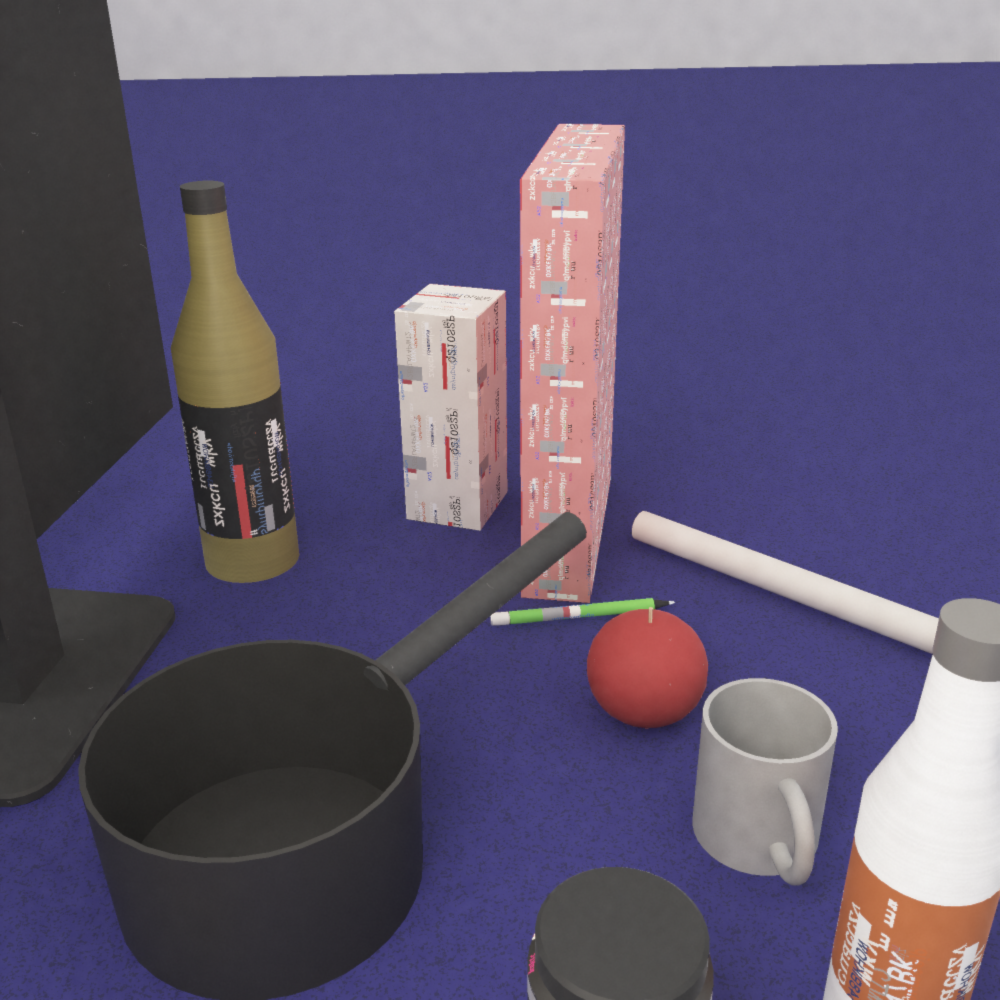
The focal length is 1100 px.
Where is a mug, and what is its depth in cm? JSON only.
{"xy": [762, 788], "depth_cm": 57.1}
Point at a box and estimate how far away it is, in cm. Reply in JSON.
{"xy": [569, 342], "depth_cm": 74.2}
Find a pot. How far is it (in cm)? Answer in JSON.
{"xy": [272, 786], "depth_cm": 65.9}
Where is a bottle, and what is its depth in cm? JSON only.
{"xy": [929, 832], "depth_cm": 42.7}
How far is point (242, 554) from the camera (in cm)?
85.7
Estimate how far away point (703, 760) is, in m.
0.599
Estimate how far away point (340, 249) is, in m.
1.736
